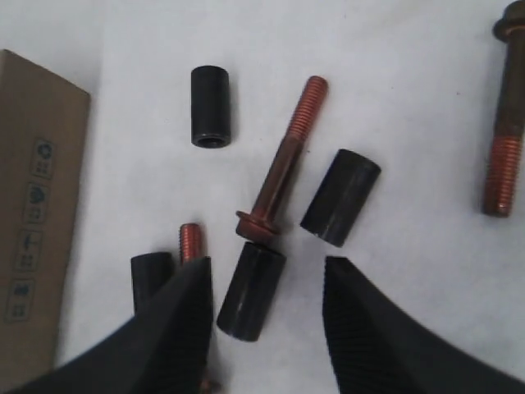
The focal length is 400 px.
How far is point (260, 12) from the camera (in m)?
0.188
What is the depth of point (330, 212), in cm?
14.5
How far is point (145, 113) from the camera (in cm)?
20.2
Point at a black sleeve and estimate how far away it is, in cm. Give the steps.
Pixel: (250, 291)
Opposite edges: (234, 338), (267, 247)
Size in pixels = √((267 - 234)² + (338 - 247)²) = 97 px
True size ≈ 3.5 cm
Depth = focal length · true size / size in pixels = 400 · 3.5 / 97 = 14.4 cm
